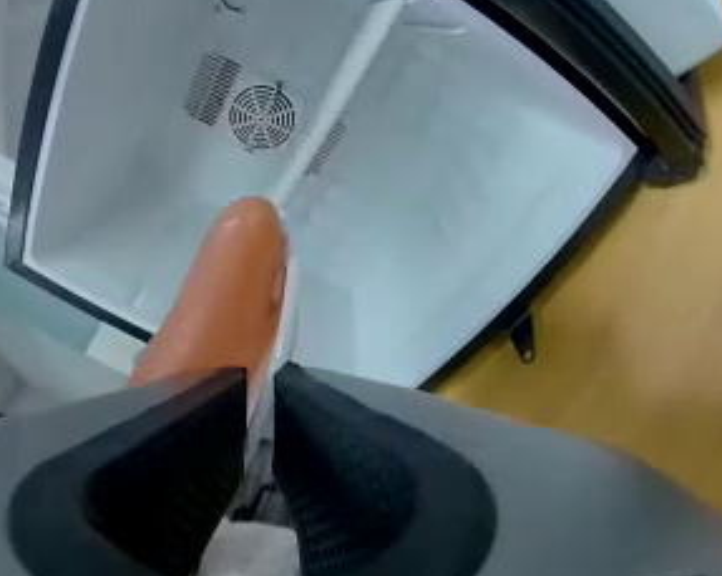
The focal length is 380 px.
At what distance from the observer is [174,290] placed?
0.389 metres

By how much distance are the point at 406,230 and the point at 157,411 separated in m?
0.465

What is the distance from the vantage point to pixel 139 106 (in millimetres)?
347

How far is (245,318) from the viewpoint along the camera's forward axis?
13.8 cm

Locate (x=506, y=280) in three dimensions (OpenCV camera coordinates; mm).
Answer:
(134, -3, 358)

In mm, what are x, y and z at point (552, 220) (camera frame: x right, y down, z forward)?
(169, -52, 329)

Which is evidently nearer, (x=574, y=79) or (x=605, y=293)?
(x=574, y=79)

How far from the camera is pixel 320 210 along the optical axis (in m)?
0.507

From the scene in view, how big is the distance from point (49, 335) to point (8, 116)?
3.635ft

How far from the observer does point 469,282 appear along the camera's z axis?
388mm

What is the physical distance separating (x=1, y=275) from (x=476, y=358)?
1.865 metres

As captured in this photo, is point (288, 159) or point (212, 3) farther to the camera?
point (288, 159)

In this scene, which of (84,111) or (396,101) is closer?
(84,111)

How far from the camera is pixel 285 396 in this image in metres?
0.107

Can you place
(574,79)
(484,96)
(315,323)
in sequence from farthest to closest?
(315,323)
(484,96)
(574,79)

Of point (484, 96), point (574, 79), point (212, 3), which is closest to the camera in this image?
point (574, 79)

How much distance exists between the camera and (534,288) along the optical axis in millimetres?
354

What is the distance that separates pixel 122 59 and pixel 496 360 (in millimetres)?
462

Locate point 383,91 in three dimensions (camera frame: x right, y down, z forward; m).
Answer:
(0.035, -0.225, 0.411)

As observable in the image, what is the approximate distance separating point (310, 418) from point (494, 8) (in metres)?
0.243

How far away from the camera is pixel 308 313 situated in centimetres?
50.9

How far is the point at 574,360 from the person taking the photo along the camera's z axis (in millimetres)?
330

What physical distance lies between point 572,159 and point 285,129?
309 mm
